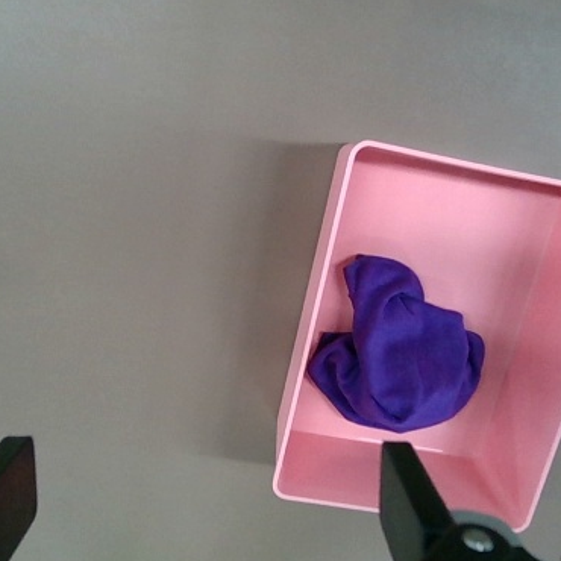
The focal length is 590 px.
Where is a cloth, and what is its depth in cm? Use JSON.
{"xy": [398, 373], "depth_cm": 53.4}
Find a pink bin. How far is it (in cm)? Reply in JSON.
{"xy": [516, 250], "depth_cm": 57.7}
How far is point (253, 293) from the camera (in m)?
0.581
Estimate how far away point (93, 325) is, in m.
0.584
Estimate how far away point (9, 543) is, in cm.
13.5
